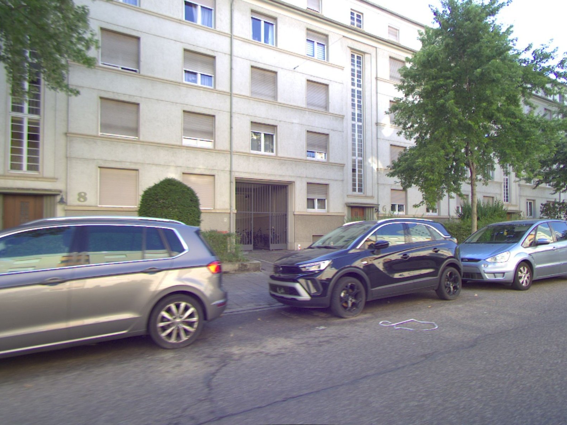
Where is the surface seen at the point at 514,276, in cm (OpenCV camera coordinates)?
(525, 139, 766)

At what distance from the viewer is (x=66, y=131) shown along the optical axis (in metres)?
15.2

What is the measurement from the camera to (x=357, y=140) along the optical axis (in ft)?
76.4

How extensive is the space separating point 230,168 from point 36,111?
9.04m

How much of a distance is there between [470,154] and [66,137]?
1651cm

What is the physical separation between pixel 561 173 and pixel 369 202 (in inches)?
436

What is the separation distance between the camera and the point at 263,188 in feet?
77.9

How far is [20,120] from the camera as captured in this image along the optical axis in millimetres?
14891

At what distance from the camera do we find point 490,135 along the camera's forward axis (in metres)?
15.4

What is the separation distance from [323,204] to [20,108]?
15.3 m

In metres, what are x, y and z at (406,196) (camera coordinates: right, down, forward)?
(8.84, -1.12, 24.62)

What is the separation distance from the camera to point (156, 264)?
4302 millimetres

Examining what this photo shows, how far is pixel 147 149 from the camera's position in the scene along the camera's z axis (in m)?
16.7

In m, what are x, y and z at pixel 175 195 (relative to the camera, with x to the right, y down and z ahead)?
(-3.44, -0.52, 11.39)

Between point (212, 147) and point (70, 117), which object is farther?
point (212, 147)

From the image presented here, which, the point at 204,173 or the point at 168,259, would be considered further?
the point at 204,173

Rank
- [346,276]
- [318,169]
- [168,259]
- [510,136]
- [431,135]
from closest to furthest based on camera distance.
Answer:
[168,259] < [346,276] < [510,136] < [431,135] < [318,169]

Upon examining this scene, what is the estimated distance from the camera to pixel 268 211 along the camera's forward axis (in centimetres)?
2276

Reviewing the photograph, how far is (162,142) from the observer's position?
1697 cm

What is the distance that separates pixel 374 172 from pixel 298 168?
6052 millimetres

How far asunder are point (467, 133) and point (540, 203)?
24033mm

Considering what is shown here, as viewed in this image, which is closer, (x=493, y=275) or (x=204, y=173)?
(x=493, y=275)

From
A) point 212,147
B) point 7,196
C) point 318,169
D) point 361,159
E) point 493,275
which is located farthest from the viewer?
point 361,159
